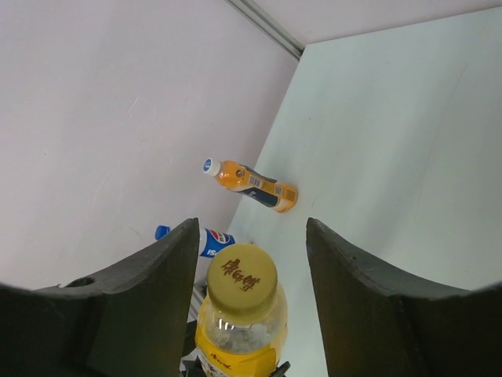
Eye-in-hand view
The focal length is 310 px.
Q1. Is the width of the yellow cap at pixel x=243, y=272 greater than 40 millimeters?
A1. No.

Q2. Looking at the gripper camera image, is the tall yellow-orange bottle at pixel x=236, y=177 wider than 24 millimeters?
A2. Yes.

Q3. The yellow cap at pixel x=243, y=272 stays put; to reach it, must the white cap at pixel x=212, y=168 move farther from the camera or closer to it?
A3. Closer.

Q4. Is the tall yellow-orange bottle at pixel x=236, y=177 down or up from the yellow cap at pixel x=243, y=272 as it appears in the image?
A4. Up.

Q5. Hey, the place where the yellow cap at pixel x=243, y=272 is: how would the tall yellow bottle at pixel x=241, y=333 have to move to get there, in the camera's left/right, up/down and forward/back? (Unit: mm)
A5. Right by 2 millimeters, up by 35 millimeters and back by 19 millimeters.

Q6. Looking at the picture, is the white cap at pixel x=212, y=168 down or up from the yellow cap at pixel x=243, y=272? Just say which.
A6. Up.

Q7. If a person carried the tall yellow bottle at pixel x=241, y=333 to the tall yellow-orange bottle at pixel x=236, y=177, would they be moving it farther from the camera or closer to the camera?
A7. Farther.

